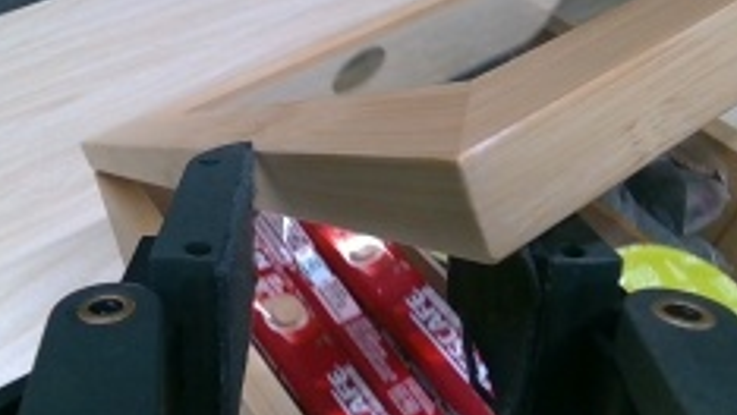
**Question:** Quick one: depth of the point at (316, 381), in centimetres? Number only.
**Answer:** 21.1

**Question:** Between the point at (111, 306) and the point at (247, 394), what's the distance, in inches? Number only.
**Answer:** 5.6

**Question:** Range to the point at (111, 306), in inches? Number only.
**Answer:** 2.8

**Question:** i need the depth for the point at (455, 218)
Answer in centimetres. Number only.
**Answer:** 8.3

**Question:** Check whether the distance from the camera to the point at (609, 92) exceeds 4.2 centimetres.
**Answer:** yes

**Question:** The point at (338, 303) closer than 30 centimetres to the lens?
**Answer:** yes

